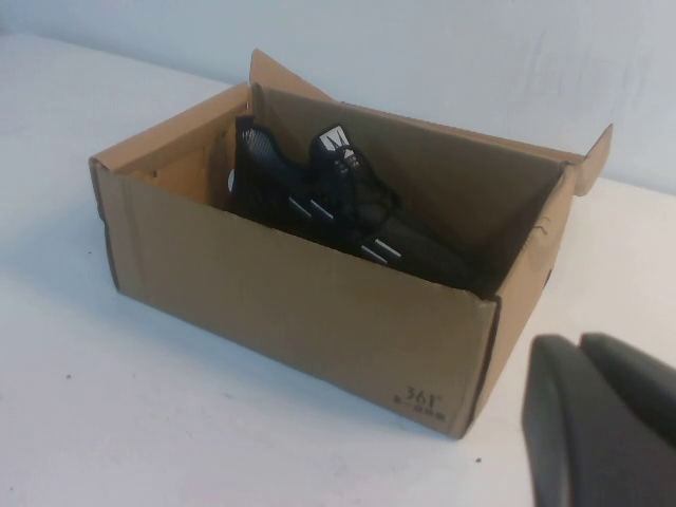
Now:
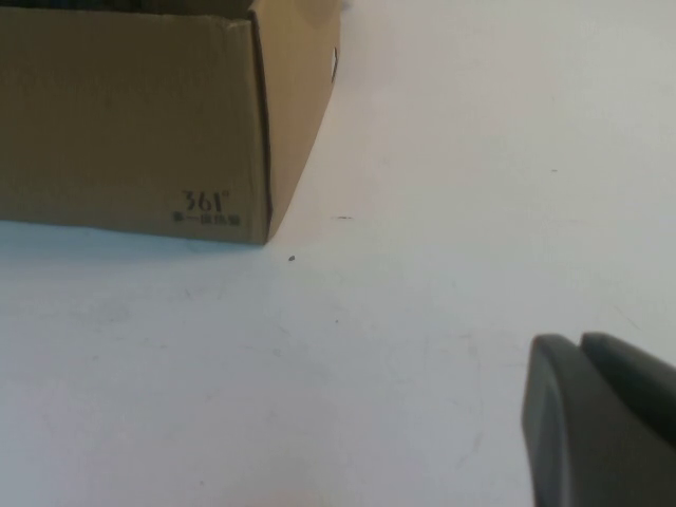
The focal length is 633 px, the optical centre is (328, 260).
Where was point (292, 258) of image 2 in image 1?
[478, 460]
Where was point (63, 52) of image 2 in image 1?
[357, 283]
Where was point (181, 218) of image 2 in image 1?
[399, 401]
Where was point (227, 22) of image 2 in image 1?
[479, 302]
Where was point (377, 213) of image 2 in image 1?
hidden
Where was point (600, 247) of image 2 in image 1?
out of view
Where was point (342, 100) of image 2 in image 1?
[547, 308]
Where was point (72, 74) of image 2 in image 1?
[357, 296]
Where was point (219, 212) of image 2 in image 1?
[430, 407]
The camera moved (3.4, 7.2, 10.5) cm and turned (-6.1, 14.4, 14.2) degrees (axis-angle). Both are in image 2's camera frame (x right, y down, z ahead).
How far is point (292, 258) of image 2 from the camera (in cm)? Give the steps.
In image 1: (478, 460)
Lens distortion: small
Corrected for the turn = (478, 460) rotated by (6.1, -14.4, -14.2) degrees = (349, 362)
Parallax in y = 362 - 258 = 104 px
Pixels from centre = 362 - 260 = 102 px
Depth = (focal length * move down - pixels from centre * move ahead) / parallax = (633 * 7.2 - 102 * 10.5) / 104 = (4557.6 - 1071) / 104 = 3486.6 / 104 = 33.5 cm
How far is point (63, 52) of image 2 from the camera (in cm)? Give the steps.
In image 1: (357, 283)
Lens distortion: small
Corrected for the turn = (357, 283) rotated by (6.1, -14.4, -14.2) degrees = (194, 228)
Parallax in y = 228 - 52 = 176 px
Pixels from centre = 228 - 260 = -32 px
Depth = (focal length * move down - pixels from centre * move ahead) / parallax = (633 * 7.2 - (-32) * 10.5) / 176 = (4557.6 - (-336)) / 176 = 4893.6 / 176 = 27.8 cm
